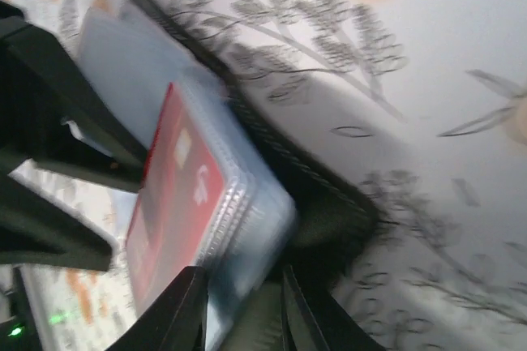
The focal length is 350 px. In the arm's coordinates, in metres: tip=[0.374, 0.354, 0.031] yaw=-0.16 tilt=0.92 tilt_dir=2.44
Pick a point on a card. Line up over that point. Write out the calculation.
Card: at (176, 189)
Spot straight below the gripper: (248, 283)
Gap right in the picture ≈ -0.024 m
Gap up in the picture ≈ 0.024 m
Picture right, in the arm's axes = (cos(yaw), sin(yaw)) = (cos(-0.16), sin(-0.16)) = (0.987, -0.159)
Picture up, in the arm's axes = (-sin(yaw), cos(yaw)) = (0.159, 0.987)
Move = gap right × picture right + gap up × picture up = -0.024 × (0.987, -0.159) + 0.024 × (0.159, 0.987) = (-0.020, 0.028) m
New position = tip + move = (0.374, 0.354) + (-0.020, 0.028) = (0.354, 0.382) m
Length of the move = √((-0.020)² + 0.028²) = 0.034 m
Already lined up (within 0.02 m)? 0.034 ≥ 0.02, so no
